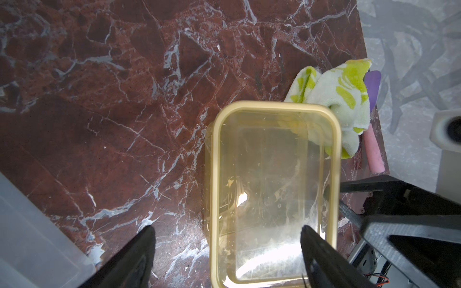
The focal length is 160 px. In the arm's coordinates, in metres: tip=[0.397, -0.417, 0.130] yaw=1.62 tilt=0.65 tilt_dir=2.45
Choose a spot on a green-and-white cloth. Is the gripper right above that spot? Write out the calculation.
Green-and-white cloth: at (334, 99)
Spot straight below the gripper: (187, 187)
Gap right in the picture ≈ 0.169 m
Gap up in the picture ≈ 0.101 m
Picture right, in the arm's axes = (cos(yaw), sin(yaw)) = (cos(1.62), sin(1.62)) = (-0.049, 0.999)
Picture up, in the arm's axes = (-sin(yaw), cos(yaw)) = (-0.999, -0.049)
Move = gap right · picture right + gap up · picture up = 0.169 · (-0.049, 0.999) + 0.101 · (-0.999, -0.049) = (-0.109, 0.164) m
Target = tip + move = (0.397, -0.417) + (-0.109, 0.164) = (0.288, -0.253) m
Distance to move = √((-0.109)² + 0.164²) = 0.197 m
Lined up (within 0.02 m)? 0.197 ≥ 0.02, so no
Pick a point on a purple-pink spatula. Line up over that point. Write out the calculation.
Purple-pink spatula: at (373, 149)
Spot straight below the gripper: (187, 187)
Gap right in the picture ≈ 0.381 m
Gap up in the picture ≈ 0.034 m
Picture right, in the arm's axes = (cos(yaw), sin(yaw)) = (cos(1.62), sin(1.62)) = (-0.049, 0.999)
Picture up, in the arm's axes = (-sin(yaw), cos(yaw)) = (-0.999, -0.049)
Move = gap right · picture right + gap up · picture up = 0.381 · (-0.049, 0.999) + 0.034 · (-0.999, -0.049) = (-0.053, 0.379) m
Target = tip + move = (0.397, -0.417) + (-0.053, 0.379) = (0.344, -0.038) m
Distance to move = √((-0.053)² + 0.379²) = 0.383 m
Lined up already (within 0.02 m)? 0.383 ≥ 0.02, so no
